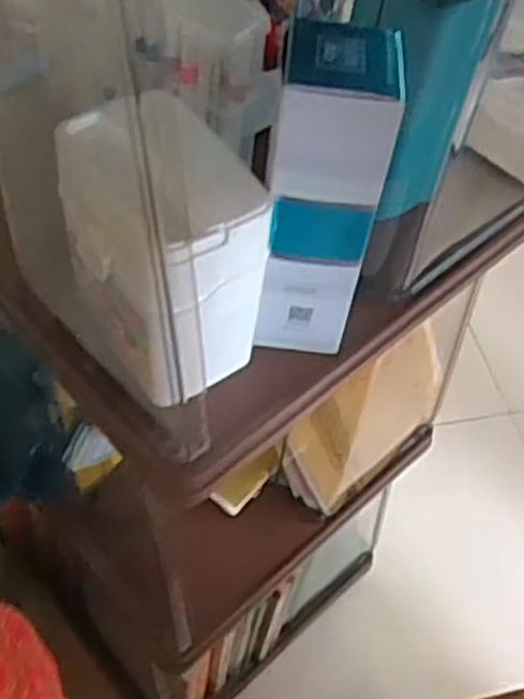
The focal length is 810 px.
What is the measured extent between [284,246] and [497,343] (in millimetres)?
1038

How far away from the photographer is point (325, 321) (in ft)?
1.531

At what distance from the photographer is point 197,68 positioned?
0.472m

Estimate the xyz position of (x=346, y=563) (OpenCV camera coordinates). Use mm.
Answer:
(112, 278, 1120)

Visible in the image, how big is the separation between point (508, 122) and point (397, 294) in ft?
2.956

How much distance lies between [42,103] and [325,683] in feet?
2.930

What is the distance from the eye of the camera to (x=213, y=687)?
99.9 cm

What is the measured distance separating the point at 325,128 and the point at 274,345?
0.551 ft

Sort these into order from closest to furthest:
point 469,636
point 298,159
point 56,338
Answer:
point 298,159, point 56,338, point 469,636

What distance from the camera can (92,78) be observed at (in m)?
0.574

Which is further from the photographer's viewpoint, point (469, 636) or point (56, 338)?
point (469, 636)

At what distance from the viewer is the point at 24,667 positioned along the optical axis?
32.5 cm

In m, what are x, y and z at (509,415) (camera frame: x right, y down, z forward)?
(0.396, 0.099, 1.326)

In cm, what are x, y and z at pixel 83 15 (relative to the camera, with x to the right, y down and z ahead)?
(-12.2, -22.8, 52.8)

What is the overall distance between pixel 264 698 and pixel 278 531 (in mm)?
470

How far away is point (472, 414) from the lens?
131.2 cm

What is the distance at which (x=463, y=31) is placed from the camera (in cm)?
44.5

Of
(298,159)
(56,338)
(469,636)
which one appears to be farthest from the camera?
(469,636)

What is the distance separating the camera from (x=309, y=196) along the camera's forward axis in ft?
1.268

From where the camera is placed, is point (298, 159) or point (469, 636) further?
point (469, 636)

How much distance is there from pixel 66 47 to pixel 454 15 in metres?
0.272

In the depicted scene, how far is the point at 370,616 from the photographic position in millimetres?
1219
